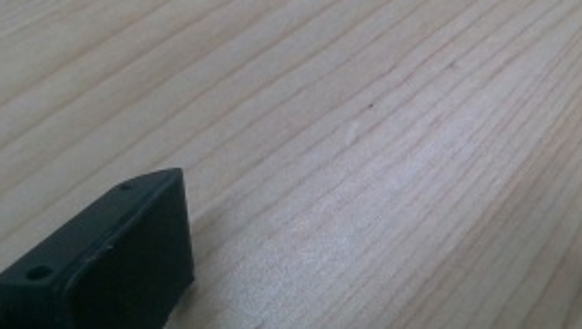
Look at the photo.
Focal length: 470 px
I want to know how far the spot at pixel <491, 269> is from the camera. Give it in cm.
It's 9.8 cm away.
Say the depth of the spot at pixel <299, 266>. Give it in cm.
Its depth is about 10.2 cm.
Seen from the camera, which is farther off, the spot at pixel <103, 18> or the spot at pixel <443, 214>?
The spot at pixel <103, 18>, by depth.
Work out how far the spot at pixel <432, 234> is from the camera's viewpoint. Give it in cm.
Looks like 10.2 cm.
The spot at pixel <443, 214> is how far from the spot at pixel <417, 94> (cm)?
Roughly 3.2 cm.
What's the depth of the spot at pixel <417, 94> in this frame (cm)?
Around 11.6 cm.
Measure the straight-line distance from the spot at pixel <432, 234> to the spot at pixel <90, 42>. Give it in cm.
That's roughly 10.0 cm.
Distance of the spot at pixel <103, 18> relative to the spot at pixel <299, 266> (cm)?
Close to 8.6 cm.
